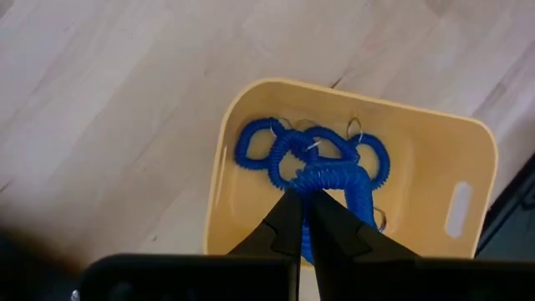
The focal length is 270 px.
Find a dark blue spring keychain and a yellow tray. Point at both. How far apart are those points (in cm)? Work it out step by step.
Dark blue spring keychain: pixel (328, 172), depth: about 10.7 cm
Yellow tray: pixel (431, 197), depth: about 24.8 cm
Offset in the image plane: about 13.1 cm
Depth offset = 24.8 - 10.7 = 14.1 cm
Straight-line distance = sqrt(offset in the image plane^2 + depth offset^2) = sqrt(13.1^2 + 14.1^2) = 19.2 cm
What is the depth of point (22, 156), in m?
0.226
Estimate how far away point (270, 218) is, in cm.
7.6
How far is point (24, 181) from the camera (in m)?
0.228
